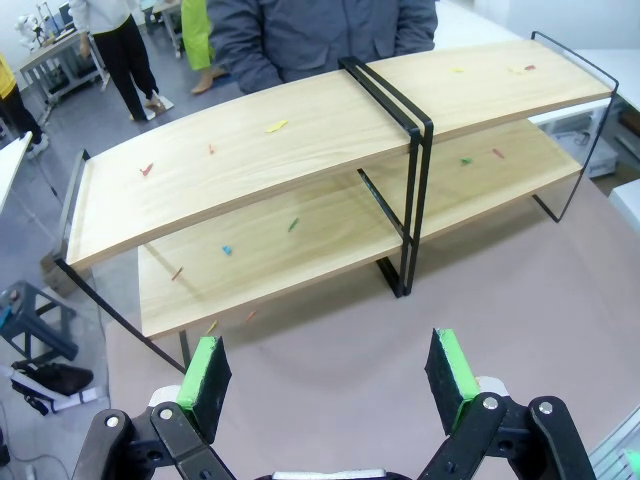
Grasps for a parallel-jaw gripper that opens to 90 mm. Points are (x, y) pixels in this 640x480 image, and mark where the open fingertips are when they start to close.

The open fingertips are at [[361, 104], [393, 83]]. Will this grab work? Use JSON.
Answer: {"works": true}

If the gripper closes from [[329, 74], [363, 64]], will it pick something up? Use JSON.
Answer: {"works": false, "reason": "off_balance"}

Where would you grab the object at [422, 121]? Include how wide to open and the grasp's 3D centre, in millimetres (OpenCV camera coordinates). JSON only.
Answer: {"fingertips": [[362, 108], [392, 80]], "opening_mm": 79, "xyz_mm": [71, -187, 419]}

